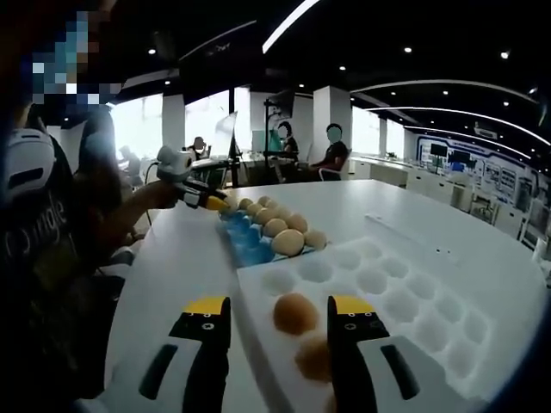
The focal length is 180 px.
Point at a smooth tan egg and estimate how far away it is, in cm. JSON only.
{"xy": [287, 243], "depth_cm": 26.4}
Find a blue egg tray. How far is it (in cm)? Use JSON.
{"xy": [251, 247], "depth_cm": 28.2}
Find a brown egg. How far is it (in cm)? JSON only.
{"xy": [295, 314], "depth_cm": 14.0}
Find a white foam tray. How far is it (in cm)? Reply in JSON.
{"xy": [417, 309], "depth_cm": 13.7}
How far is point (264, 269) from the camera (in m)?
0.224
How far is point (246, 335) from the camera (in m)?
0.160
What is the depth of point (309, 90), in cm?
429.4
